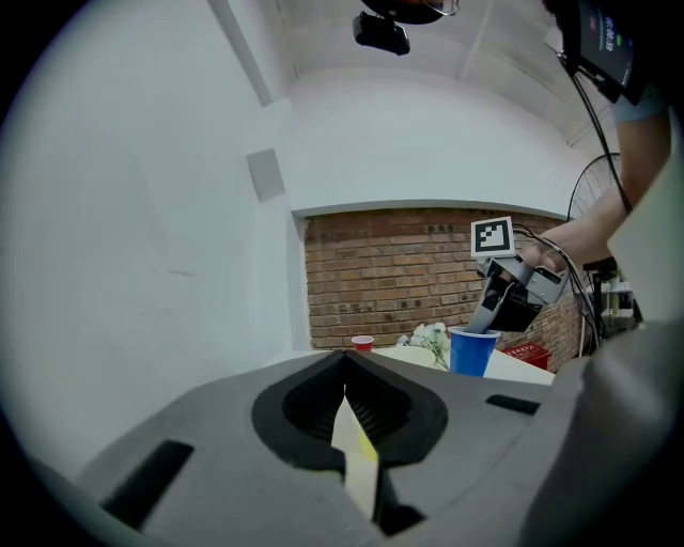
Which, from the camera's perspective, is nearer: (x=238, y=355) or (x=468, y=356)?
(x=468, y=356)

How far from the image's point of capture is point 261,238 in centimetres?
69.9

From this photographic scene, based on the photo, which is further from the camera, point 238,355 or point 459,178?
point 459,178

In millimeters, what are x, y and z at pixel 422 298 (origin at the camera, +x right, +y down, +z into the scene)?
(430, 138, 804)

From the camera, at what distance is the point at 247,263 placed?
0.622 metres

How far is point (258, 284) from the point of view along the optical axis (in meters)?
0.674

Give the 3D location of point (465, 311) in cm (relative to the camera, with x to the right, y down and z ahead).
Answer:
(69.7, 21.9, 77.1)

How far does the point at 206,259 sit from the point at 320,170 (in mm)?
678

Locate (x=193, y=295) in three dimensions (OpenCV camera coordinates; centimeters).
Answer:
(-41.1, 6.3, 35.3)

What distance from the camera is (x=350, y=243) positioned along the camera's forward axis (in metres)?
0.873

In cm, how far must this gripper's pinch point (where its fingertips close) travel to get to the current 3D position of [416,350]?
15.7

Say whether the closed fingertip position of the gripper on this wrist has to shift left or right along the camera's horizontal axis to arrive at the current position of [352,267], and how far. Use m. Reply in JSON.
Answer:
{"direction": "right", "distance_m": 0.045}

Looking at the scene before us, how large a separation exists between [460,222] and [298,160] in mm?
1011

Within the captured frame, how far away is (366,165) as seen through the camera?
744mm

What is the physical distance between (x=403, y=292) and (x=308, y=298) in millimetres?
510

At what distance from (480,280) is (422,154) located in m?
0.800

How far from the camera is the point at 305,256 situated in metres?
0.882

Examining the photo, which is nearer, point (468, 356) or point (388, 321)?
point (468, 356)

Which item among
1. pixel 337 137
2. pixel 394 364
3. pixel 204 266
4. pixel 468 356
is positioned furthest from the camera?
pixel 337 137

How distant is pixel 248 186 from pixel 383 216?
0.713 m

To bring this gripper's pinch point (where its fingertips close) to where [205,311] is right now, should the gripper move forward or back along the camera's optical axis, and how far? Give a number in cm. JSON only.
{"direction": "forward", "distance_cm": 27.6}

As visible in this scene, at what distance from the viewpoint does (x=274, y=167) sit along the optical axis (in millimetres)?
626

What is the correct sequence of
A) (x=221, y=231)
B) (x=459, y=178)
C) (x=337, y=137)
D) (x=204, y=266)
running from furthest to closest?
(x=337, y=137) → (x=459, y=178) → (x=221, y=231) → (x=204, y=266)

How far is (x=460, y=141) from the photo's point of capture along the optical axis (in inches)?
28.25

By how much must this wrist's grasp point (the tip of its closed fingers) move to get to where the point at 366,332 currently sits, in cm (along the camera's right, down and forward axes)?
(11.6, 26.2, 69.9)

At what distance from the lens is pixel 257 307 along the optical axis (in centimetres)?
65.6

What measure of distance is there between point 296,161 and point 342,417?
42.18 inches
